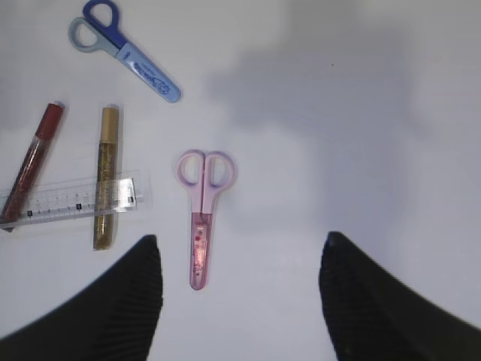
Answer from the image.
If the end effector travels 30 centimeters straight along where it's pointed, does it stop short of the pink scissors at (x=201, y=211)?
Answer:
No
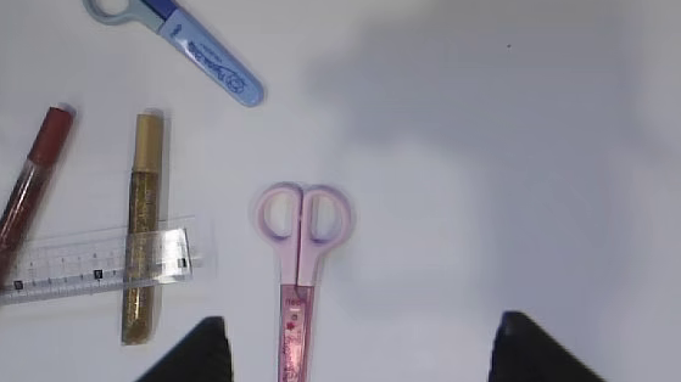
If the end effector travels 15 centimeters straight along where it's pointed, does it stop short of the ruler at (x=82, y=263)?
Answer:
Yes
